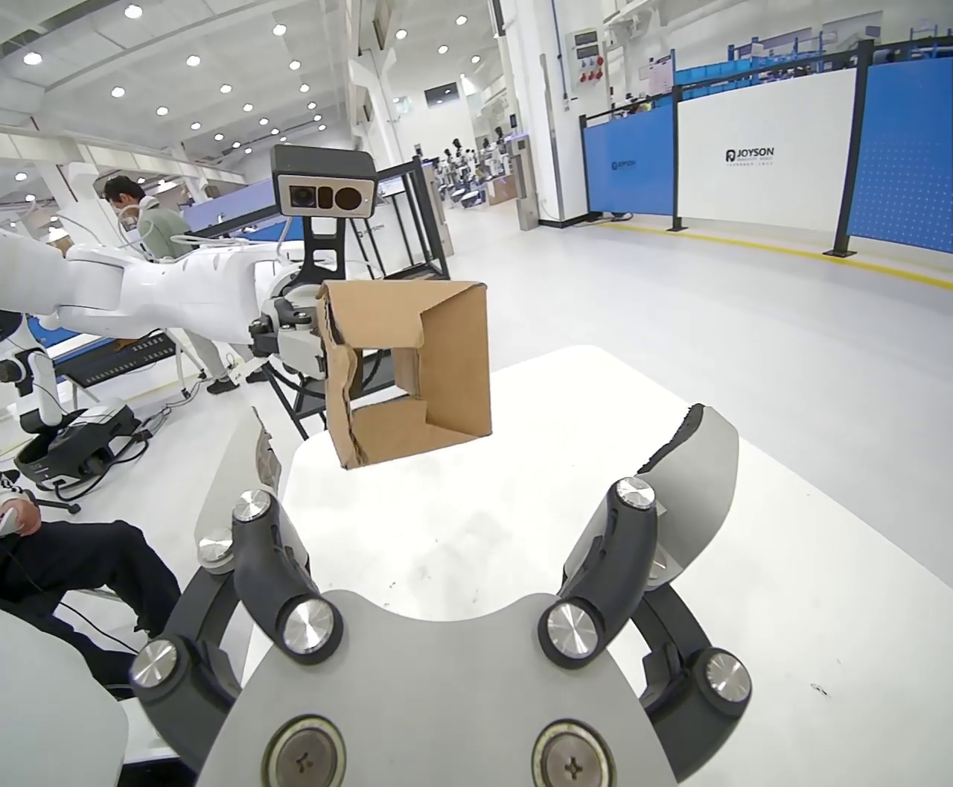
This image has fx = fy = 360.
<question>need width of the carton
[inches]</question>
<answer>3.1in</answer>
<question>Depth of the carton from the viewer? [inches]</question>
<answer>7.0in</answer>
